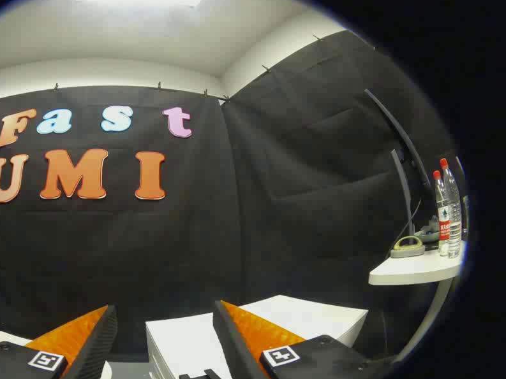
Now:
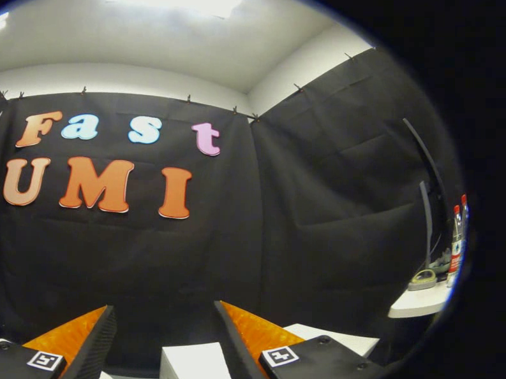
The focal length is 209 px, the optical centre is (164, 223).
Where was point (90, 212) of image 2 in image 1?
[70, 201]
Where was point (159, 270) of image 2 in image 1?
[141, 251]
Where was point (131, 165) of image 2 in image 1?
[105, 153]
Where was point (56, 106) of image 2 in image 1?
[30, 104]
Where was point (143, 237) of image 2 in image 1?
[123, 220]
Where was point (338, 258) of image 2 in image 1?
[315, 227]
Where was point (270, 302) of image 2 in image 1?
[253, 274]
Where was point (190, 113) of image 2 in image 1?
[161, 99]
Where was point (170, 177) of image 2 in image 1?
[143, 161]
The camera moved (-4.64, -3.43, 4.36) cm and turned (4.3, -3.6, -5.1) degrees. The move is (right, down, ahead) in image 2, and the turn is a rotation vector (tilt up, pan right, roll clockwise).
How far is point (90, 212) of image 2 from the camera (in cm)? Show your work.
In image 1: (70, 201)
Lens distortion: too large to triangulate
Estimated depth ≈ 107.8 cm
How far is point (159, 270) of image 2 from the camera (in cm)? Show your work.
In image 1: (141, 251)
Lens distortion: too large to triangulate
Estimated depth ≈ 110.4 cm
